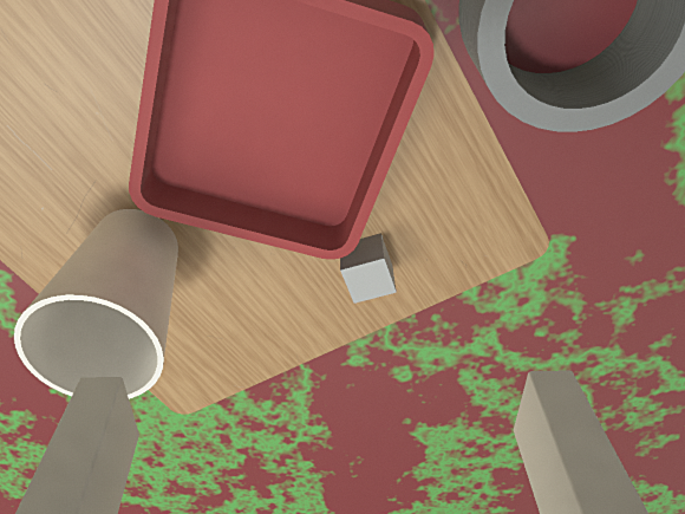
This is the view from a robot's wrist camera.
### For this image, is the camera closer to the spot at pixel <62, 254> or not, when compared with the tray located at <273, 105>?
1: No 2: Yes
1

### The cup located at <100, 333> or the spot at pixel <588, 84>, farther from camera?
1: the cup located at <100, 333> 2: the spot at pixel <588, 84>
1

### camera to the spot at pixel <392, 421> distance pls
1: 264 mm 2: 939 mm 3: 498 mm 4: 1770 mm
3

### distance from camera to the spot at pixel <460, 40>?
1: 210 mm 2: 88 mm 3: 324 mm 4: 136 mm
3

